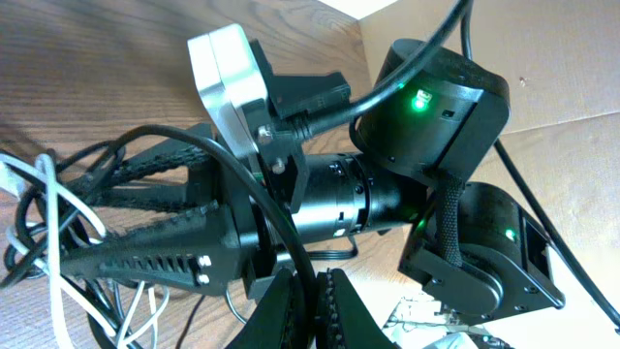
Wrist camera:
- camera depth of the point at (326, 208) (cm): 17.1
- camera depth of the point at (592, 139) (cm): 66.9
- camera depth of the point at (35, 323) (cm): 26.2
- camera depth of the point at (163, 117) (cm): 38.1
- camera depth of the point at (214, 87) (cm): 11.5
